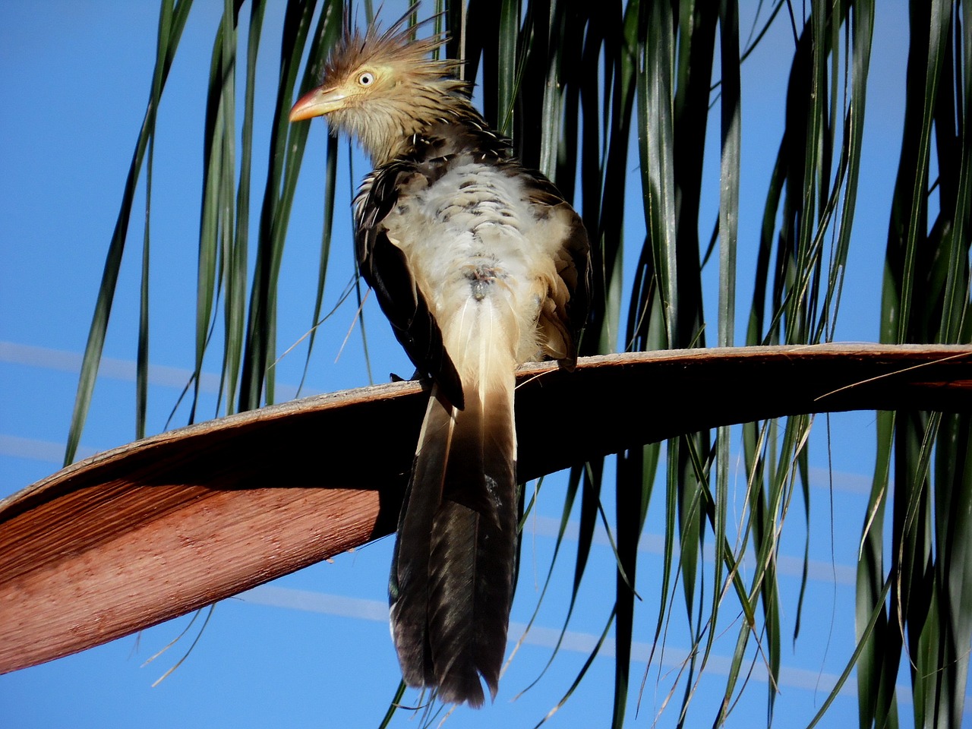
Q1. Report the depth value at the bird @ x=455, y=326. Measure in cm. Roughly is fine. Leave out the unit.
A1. 66

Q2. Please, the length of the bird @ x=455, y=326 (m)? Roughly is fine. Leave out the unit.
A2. 0.34

